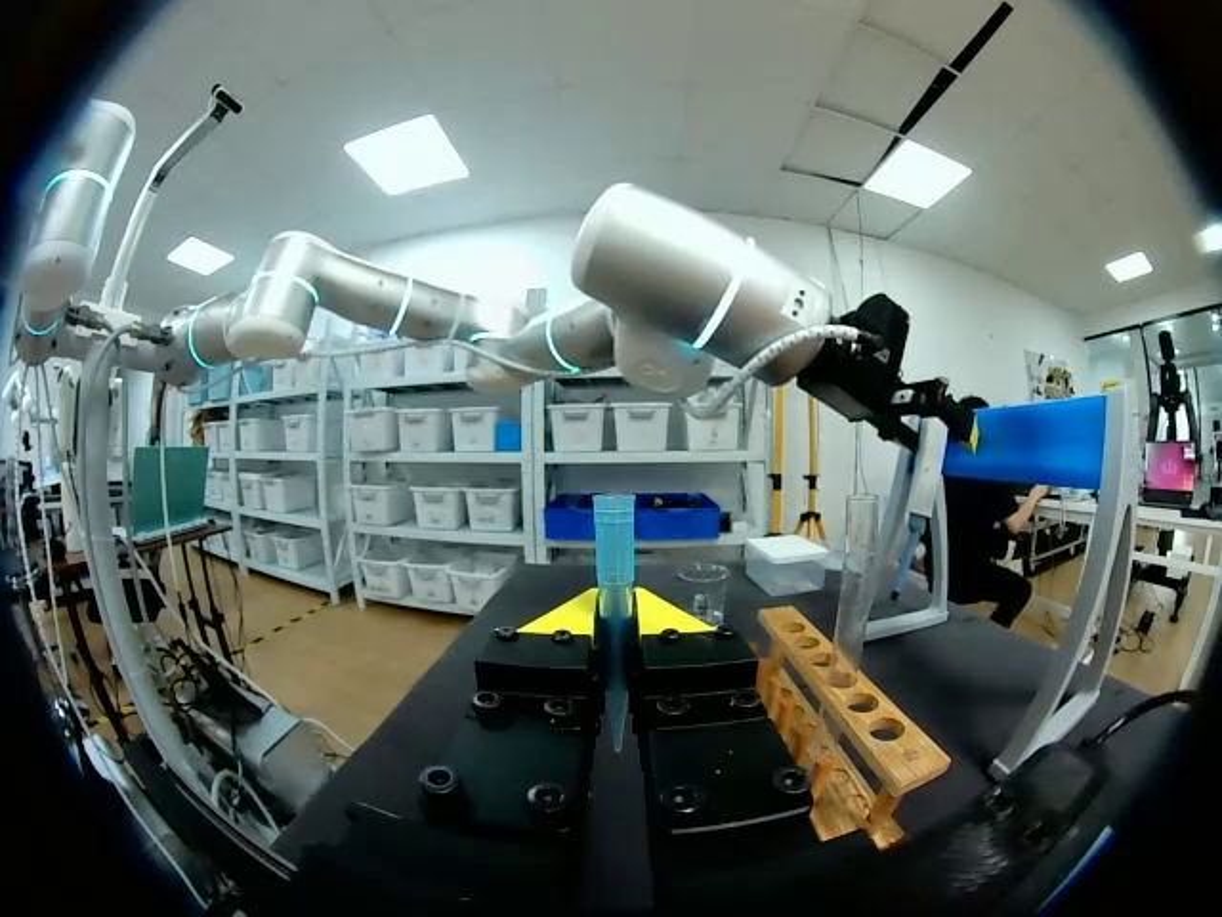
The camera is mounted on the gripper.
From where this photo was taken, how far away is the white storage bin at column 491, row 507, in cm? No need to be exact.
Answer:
I'd estimate 202cm.
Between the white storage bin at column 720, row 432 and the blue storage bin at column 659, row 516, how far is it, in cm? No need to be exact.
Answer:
50cm
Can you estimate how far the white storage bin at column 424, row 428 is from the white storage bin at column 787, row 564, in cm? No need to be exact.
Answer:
About 197cm apart.
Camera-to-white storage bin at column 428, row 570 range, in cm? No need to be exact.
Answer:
The white storage bin at column 428, row 570 sits about 194cm away.
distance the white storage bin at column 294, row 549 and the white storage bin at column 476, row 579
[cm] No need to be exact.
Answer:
Approximately 154cm.
